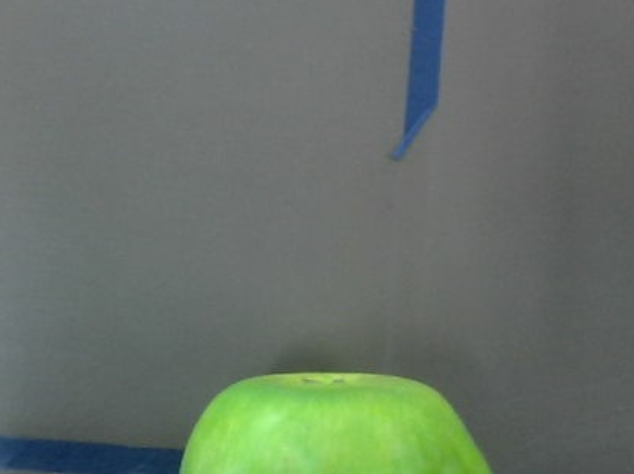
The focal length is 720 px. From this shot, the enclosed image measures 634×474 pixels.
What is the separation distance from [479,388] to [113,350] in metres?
0.121

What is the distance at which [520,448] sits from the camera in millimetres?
238

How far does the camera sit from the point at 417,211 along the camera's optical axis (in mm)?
241

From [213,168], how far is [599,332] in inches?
5.46

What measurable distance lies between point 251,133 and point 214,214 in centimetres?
3.0

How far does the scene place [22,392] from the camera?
23.1 cm

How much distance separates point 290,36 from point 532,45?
0.267 ft

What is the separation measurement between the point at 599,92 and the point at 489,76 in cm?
3.7

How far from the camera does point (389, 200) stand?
24.1cm

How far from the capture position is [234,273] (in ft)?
0.777

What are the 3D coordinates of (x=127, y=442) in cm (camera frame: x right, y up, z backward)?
(-6.2, -6.7, -23.1)

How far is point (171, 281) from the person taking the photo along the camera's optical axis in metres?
0.236

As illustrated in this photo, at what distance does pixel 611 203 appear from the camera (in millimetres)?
245

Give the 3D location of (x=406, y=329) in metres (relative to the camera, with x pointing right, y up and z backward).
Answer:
(0.030, -0.031, -0.238)

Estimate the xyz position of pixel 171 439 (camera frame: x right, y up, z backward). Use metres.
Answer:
(-0.048, -0.066, -0.232)

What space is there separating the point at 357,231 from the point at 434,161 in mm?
35

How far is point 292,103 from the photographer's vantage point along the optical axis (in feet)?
0.793

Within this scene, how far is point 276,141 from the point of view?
240 mm
